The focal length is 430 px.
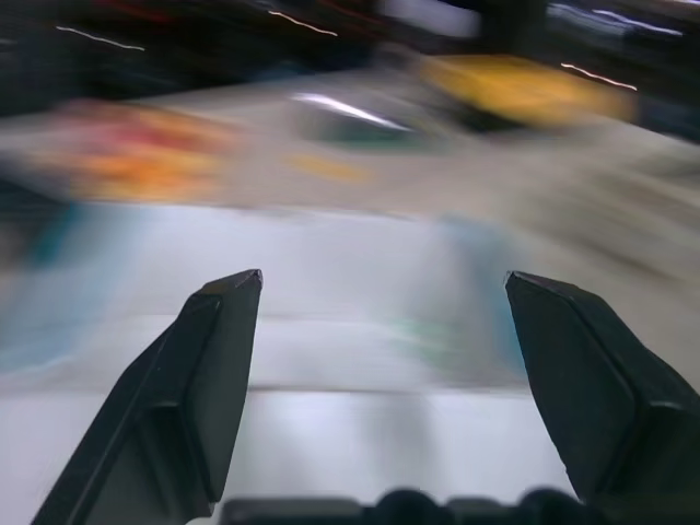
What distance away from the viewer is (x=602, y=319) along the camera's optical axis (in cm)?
7.3

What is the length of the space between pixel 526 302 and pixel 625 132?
0.85 metres

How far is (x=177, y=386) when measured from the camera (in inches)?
2.44

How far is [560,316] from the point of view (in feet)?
0.26

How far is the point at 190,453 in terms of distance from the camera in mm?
64

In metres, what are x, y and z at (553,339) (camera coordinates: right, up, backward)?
(0.039, -0.014, -0.081)

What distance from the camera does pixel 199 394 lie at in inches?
2.57

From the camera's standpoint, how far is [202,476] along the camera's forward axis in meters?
0.07

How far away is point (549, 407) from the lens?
0.267 ft

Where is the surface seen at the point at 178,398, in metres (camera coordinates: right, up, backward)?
(-0.024, -0.019, -0.060)

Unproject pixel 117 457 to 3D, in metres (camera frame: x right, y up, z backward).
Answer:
(-0.030, -0.025, -0.056)

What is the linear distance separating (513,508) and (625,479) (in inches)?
0.79

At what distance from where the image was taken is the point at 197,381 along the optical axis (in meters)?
0.06

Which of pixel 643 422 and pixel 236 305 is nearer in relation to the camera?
pixel 643 422

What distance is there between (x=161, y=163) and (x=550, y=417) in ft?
1.29

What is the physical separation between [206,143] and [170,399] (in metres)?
0.43

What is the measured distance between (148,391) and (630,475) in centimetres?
7.3

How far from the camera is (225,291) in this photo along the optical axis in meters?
0.08

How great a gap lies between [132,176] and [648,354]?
0.39 m

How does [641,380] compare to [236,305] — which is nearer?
[641,380]
